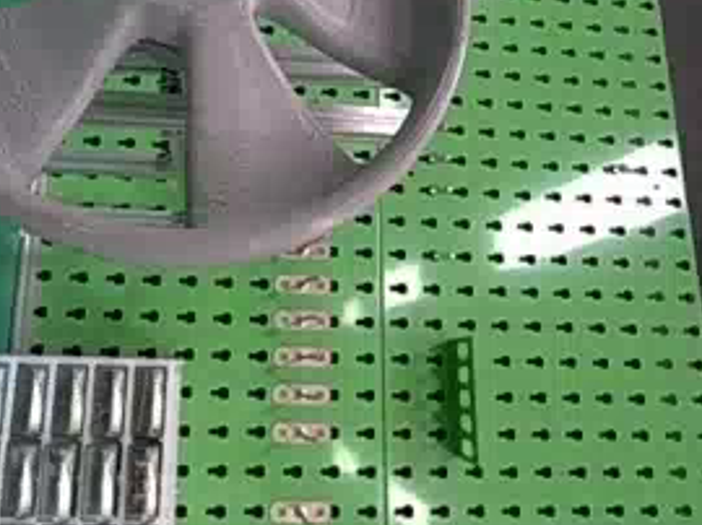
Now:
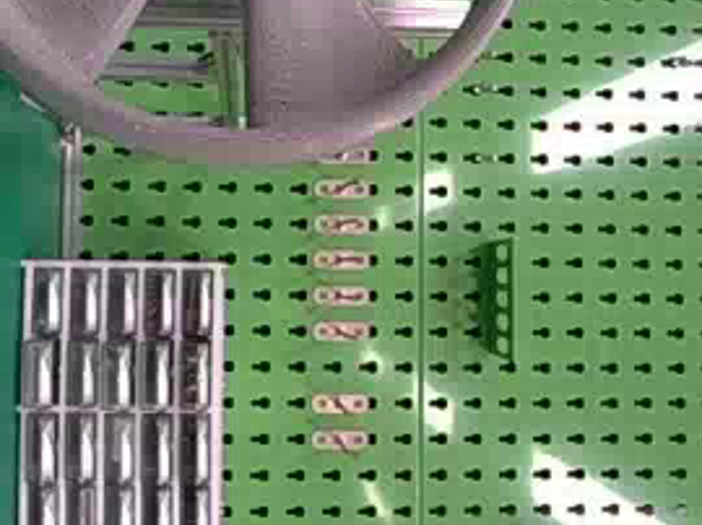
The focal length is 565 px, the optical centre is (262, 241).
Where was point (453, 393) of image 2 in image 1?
[419, 500]
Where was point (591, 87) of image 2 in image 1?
[540, 190]
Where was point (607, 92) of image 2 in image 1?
[555, 195]
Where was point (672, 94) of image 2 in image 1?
[615, 199]
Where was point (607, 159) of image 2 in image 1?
[560, 259]
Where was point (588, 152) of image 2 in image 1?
[542, 251]
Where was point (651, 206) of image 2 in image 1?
[605, 305]
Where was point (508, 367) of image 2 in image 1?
[474, 472]
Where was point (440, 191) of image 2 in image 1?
[400, 288]
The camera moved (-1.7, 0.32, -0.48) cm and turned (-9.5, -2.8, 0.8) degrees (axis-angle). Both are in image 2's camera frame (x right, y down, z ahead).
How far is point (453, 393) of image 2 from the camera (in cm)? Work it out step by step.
In image 1: (419, 500)
Lens distortion: small
Corrected for the turn = (419, 500) rotated by (9.5, 2.8, -0.8) degrees = (442, 394)
Parallax in x = 442 − 453 = -11 px
Pixels from centre = 442 − 262 = 180 px
Depth = (focal length × move right − pixels from centre × move ahead) / parallax = (565 × (-1.7) − 180 × (-0.48)) / (-11) = (-960.5 − (-86.4)) / (-11) = -874.1 / (-11) = 79.5 cm
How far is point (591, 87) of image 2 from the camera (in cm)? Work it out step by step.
In image 1: (540, 190)
Lens distortion: small
Corrected for the turn = (540, 190) rotated by (9.5, 2.8, -0.8) degrees = (583, 86)
Parallax in x = 583 − 591 = -8 px, too small to triangulate
Estimated depth ≈ 82.3 cm
